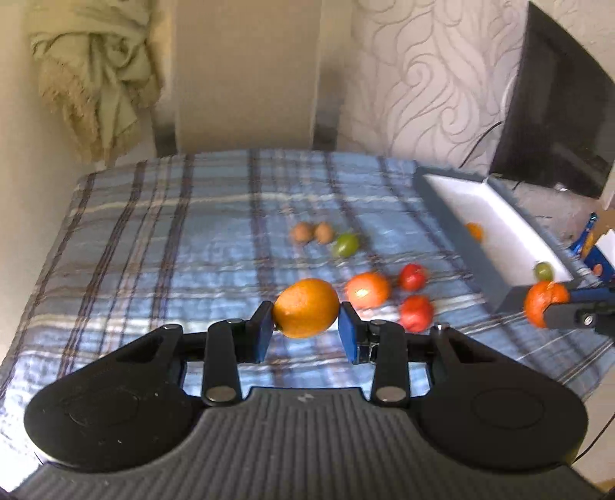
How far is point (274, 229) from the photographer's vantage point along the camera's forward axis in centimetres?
35.1

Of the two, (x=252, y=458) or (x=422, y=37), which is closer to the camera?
(x=252, y=458)

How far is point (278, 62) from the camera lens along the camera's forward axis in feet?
1.55

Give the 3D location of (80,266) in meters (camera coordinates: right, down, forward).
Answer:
(-0.271, 0.029, 0.265)

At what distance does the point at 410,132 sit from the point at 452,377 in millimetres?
703

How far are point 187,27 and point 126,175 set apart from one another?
0.990 feet

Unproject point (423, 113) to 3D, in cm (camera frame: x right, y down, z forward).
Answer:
(28.9, -31.8, 62.2)

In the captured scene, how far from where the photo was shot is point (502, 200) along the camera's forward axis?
44.1 cm

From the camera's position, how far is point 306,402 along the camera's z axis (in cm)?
5.8

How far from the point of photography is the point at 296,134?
1.867 feet

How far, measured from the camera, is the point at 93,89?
0.990 ft

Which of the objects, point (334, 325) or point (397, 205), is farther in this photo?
point (397, 205)

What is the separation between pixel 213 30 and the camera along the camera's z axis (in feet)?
1.34

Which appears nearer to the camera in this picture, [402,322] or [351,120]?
[402,322]

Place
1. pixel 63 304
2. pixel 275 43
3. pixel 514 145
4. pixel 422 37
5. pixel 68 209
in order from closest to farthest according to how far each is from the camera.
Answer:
pixel 63 304 → pixel 68 209 → pixel 275 43 → pixel 422 37 → pixel 514 145

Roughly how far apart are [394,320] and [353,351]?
0.17m

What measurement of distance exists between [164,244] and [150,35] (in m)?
0.42

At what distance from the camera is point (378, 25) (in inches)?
18.76

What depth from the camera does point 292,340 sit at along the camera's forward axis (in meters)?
0.23

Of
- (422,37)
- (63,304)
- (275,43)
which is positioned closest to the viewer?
(63,304)

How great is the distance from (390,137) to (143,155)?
572mm

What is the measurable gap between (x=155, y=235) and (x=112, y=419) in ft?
1.03

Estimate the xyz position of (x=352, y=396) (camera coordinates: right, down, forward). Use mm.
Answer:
(11, 36, 60)
